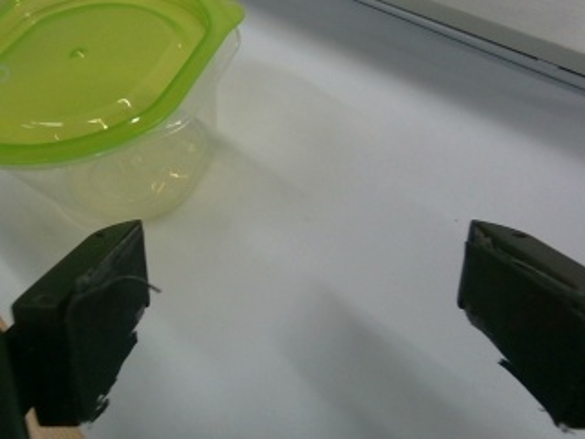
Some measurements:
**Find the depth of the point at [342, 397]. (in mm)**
Roughly 133 mm

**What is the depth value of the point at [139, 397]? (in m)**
Roughly 0.136 m

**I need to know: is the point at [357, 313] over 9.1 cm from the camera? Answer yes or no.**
Yes

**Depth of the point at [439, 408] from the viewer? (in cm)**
Roughly 13.1 cm

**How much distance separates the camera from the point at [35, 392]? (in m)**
Roughly 0.062 m

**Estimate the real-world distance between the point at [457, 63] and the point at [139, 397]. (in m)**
Roughly 0.213 m

